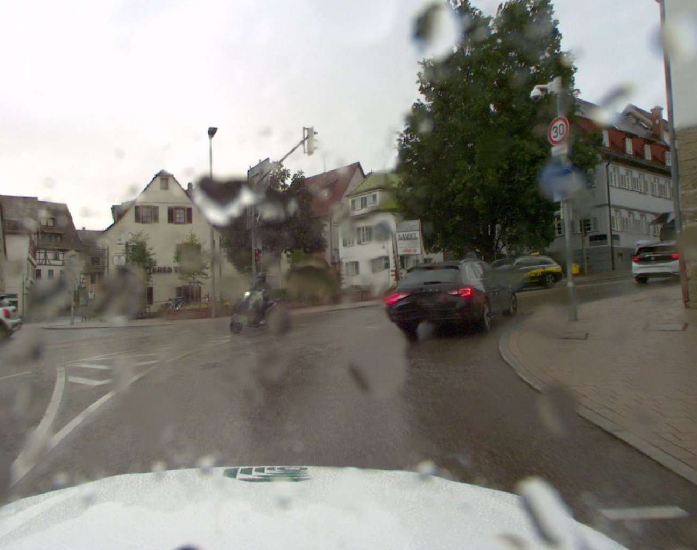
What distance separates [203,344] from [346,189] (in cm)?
5446

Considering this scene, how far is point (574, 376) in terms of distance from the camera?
671cm

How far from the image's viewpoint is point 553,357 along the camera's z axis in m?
7.83

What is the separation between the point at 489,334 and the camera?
10.4 m

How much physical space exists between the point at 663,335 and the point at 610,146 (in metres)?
33.2

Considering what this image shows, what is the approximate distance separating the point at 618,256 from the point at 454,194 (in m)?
11.7

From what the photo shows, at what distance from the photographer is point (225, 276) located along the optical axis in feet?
131

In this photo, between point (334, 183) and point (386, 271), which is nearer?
point (386, 271)

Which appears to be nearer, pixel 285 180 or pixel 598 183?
pixel 285 180

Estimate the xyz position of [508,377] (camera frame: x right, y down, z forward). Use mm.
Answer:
(1910, 1268, 7021)

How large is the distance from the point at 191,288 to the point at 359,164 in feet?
115

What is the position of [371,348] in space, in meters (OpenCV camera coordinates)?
(0.31, 1.29, 9.53)

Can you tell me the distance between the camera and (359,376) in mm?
7316

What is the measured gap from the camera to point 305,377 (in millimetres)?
7227

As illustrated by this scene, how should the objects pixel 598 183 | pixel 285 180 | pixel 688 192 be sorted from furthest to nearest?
1. pixel 598 183
2. pixel 285 180
3. pixel 688 192

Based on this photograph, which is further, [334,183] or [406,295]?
[334,183]

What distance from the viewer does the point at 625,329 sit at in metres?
10.0

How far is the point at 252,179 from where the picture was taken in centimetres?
2210

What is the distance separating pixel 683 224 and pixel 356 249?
1631 inches

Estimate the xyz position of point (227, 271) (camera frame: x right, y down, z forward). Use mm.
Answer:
(-9712, -285, 39985)

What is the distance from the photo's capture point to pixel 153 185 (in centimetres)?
3809

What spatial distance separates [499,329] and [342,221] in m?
43.9

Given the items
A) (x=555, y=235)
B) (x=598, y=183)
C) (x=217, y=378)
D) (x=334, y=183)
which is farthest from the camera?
(x=334, y=183)
